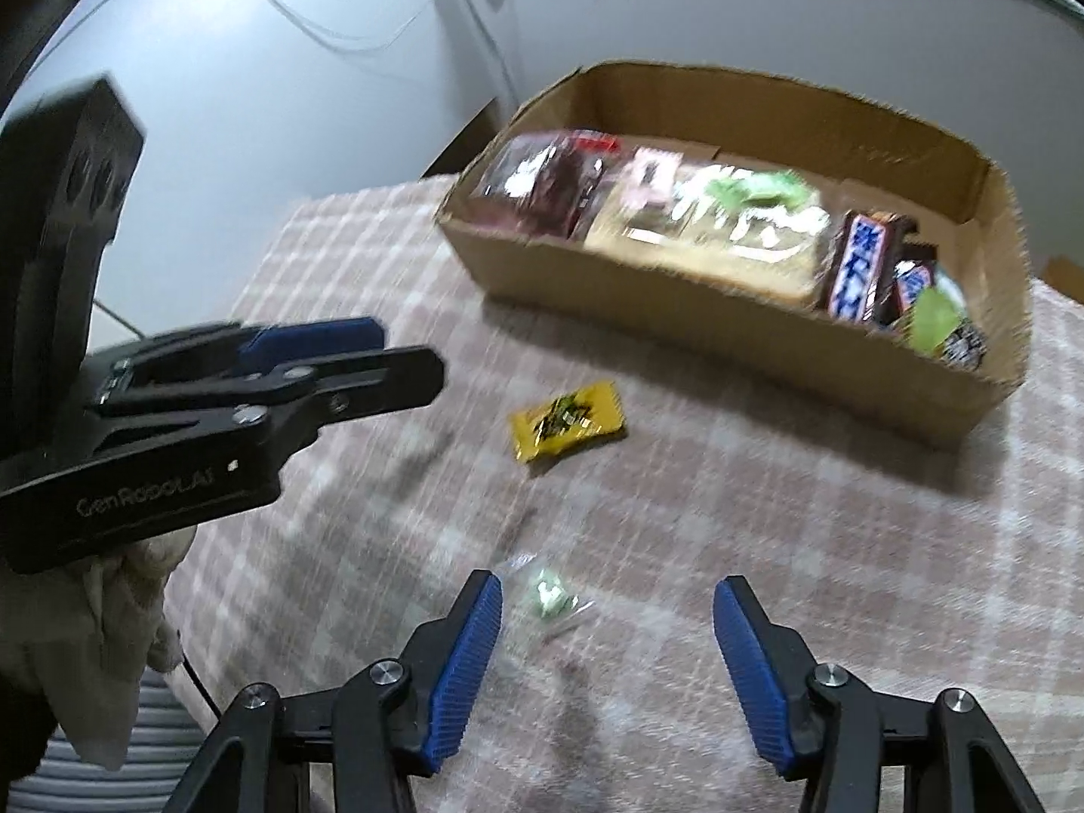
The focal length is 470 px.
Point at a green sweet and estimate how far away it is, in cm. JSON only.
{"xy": [548, 595], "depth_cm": 17.3}
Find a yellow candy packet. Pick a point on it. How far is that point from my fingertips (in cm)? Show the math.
Where the fingertips would meet: at (606, 592), depth ≈ 12.9 cm
Yellow candy packet: at (568, 424), depth ≈ 19.6 cm
Ahead = object depth − fingertip depth = 19.6 − 12.9 = 6.7 cm
Right of the fingertips ≈ -1.5 cm
Down from the fingertips ≈ -5.3 cm
Straight-line distance = √(ahead² + right² + down²) = √(6.7² + (-1.5)² + (-5.3)²) = 8.7 cm
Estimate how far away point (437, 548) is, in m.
0.20
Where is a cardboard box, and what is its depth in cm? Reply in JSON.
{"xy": [722, 320], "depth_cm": 16.2}
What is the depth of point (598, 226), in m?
0.19
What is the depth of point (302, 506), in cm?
22.4
